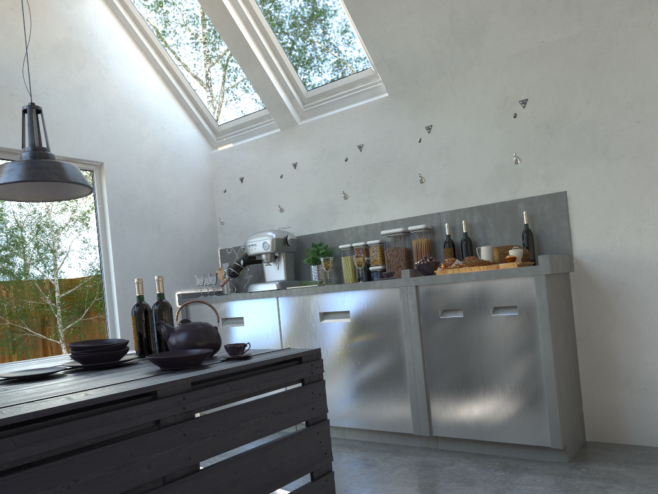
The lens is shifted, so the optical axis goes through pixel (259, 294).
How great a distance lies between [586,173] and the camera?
324 cm

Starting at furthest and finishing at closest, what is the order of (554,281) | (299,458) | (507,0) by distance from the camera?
(507,0), (554,281), (299,458)

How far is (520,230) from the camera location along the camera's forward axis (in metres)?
3.47

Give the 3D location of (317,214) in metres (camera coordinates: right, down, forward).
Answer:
(0.46, -0.64, 4.44)

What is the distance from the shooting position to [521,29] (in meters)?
3.33

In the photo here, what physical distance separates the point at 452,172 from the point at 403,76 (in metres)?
0.74

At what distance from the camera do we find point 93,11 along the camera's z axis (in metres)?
4.28

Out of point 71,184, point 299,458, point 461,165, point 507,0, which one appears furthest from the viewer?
point 461,165

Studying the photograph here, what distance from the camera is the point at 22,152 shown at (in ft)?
7.42

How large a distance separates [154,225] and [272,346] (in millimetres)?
1415

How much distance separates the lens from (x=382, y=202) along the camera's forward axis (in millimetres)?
4077

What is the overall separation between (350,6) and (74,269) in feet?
8.53

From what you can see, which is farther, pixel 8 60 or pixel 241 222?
pixel 241 222

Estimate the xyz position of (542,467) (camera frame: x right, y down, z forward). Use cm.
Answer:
(146, 90, 293)

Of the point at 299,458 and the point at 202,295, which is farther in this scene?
the point at 202,295

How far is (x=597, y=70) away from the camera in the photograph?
10.4 ft

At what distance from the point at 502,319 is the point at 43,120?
8.13 feet

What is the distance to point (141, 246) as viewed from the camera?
447cm

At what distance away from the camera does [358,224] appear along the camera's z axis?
421 cm

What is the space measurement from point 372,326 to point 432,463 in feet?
2.92

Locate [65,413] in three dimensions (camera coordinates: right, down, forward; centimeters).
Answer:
(-48, 29, 139)

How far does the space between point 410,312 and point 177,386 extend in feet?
6.92

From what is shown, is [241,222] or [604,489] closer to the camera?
[604,489]
